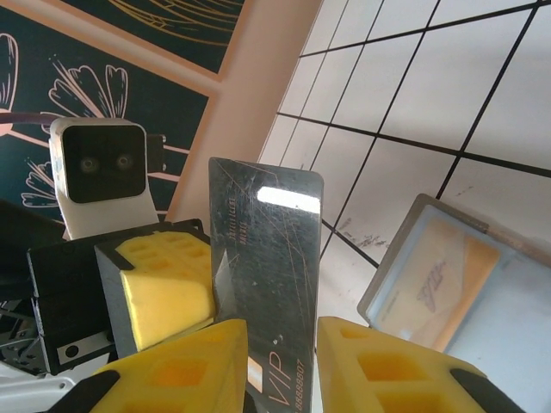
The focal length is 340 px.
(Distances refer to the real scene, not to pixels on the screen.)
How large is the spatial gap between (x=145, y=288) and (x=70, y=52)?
1.810ft

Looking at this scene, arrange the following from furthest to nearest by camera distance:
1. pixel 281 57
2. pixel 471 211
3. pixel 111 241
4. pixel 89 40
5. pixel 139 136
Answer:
pixel 281 57
pixel 89 40
pixel 471 211
pixel 139 136
pixel 111 241

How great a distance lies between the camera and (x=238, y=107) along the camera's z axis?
0.620 meters

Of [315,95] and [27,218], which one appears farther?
[315,95]

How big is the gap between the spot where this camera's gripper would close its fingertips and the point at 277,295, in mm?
12

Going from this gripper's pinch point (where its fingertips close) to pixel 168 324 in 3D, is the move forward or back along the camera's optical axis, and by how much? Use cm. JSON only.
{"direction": "forward", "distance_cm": 4.1}

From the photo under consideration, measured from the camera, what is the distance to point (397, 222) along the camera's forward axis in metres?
0.264

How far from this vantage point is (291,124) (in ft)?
1.691

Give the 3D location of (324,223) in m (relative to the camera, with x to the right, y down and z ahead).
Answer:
(0.051, 0.014, 0.357)

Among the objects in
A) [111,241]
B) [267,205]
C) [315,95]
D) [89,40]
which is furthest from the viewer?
[89,40]

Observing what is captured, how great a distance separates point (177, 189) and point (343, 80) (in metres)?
0.370

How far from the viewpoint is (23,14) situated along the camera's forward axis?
497 millimetres

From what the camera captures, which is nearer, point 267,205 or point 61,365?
point 267,205

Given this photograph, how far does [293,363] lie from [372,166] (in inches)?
9.56

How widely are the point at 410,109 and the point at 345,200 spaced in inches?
3.96

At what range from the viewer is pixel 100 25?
20.80 inches

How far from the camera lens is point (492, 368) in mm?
166

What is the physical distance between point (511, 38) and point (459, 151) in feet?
0.255

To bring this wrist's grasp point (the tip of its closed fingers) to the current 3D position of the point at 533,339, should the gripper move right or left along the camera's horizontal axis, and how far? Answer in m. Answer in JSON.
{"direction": "right", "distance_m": 0.116}

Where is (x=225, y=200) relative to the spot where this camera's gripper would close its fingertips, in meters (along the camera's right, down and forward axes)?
(-0.017, -0.037, 0.012)

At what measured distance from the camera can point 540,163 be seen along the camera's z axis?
0.182 meters

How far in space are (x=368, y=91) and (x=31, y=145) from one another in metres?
0.518

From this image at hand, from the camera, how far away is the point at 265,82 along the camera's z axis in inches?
24.24

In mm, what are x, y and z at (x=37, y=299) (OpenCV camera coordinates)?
(-114, 43, 162)

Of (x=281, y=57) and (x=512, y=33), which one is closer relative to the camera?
(x=512, y=33)

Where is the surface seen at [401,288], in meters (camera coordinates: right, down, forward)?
(0.087, 0.054, 0.233)

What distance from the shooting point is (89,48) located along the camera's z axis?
20.98 inches
